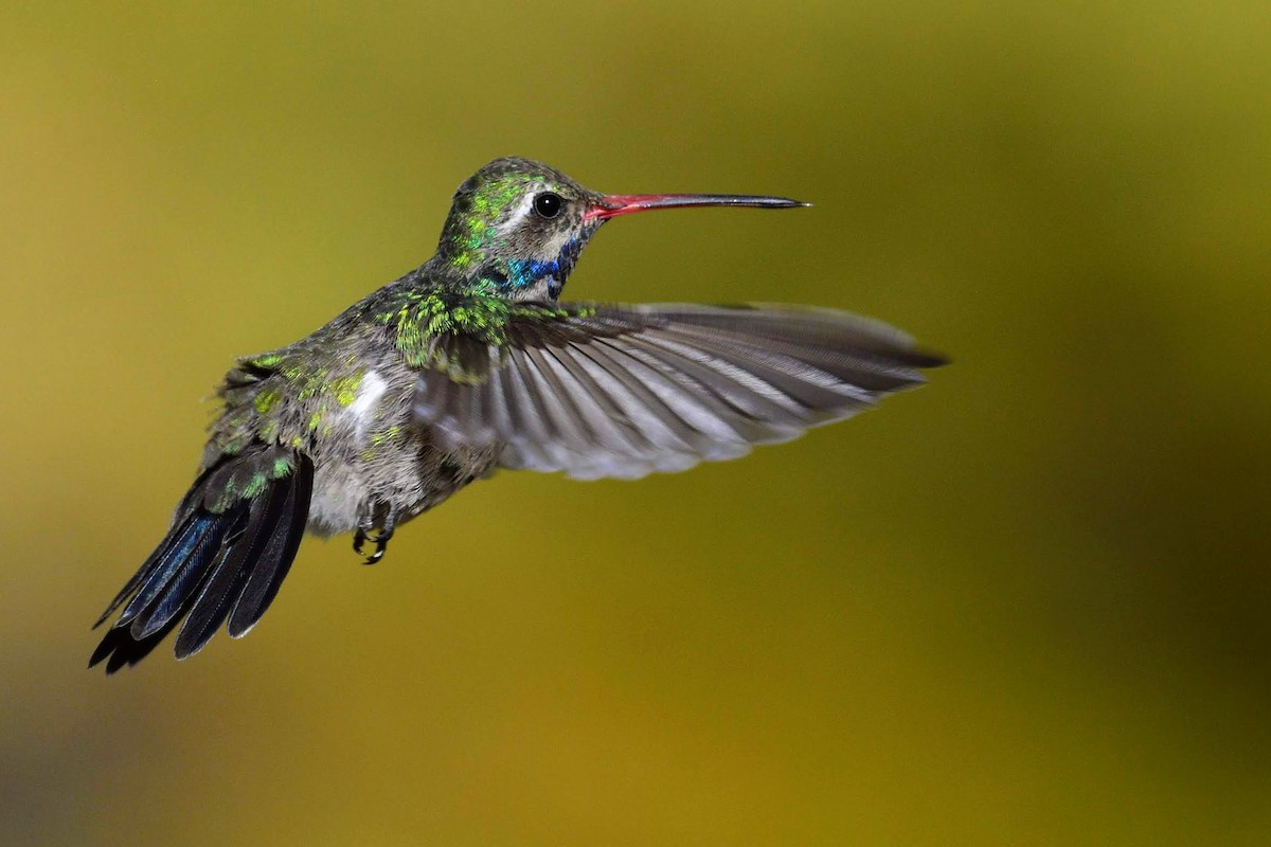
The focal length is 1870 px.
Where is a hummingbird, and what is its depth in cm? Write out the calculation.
Location: (483, 399)
Endpoints: (102, 615), (877, 323)
Apparent span = sqrt((877 - 102)^2 + (615 - 323)^2) = 828 px
Real span ≈ 7.7 cm
Distance = focal length * real span / apparent span = 1870 * 7.7 / 828 = 17.4 cm
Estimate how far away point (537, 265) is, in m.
0.194
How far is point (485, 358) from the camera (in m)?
0.170
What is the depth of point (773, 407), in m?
0.169
